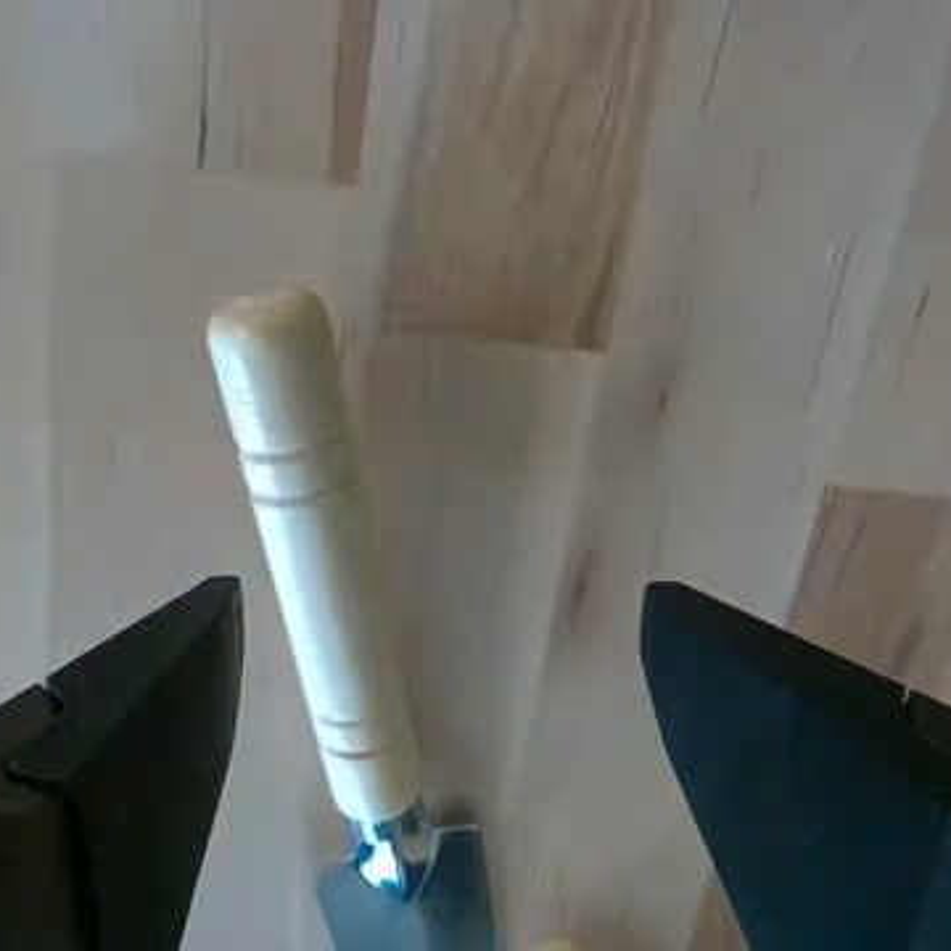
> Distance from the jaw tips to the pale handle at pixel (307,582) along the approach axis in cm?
1.6 cm ahead.
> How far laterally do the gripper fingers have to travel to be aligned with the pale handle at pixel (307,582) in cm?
My estimate is 1.9 cm to the left.
